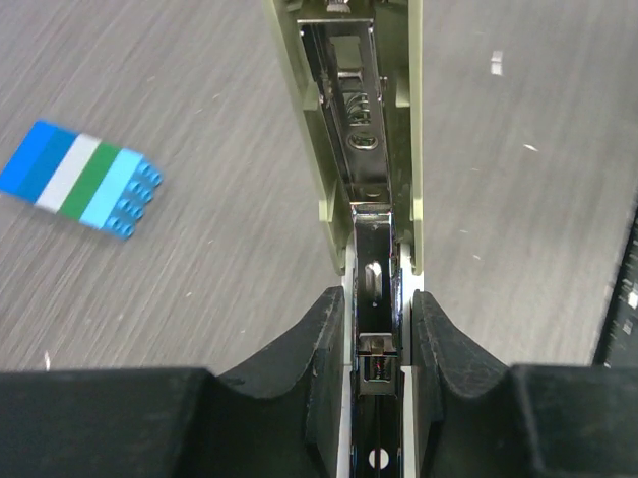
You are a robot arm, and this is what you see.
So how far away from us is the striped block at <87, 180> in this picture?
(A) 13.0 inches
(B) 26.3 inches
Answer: (A) 13.0 inches
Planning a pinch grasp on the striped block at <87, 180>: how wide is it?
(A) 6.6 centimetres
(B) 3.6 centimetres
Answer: (A) 6.6 centimetres
